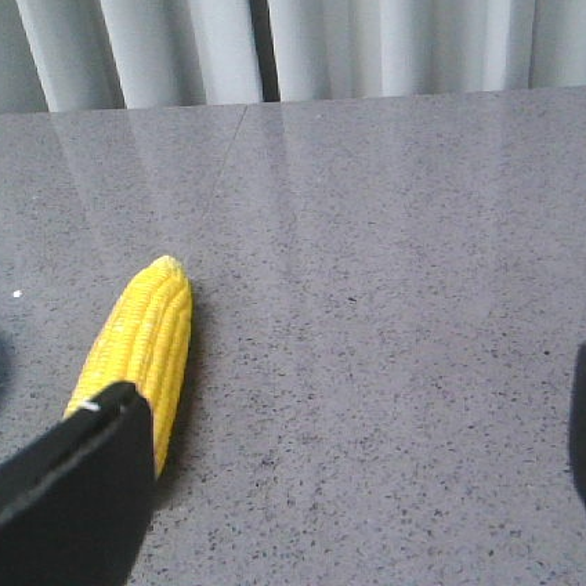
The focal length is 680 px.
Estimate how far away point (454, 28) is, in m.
0.730
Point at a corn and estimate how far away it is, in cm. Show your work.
Pixel: (140, 347)
Edge pixels: (97, 338), (183, 373)
Size in pixels = sqrt((183 - 97)^2 + (373 - 338)^2) = 93 px
True size ≈ 4.8 cm
Depth = focal length * true size / size in pixels = 680 * 4.8 / 93 = 35.1 cm
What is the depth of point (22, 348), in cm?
42.2
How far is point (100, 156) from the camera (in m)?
0.655
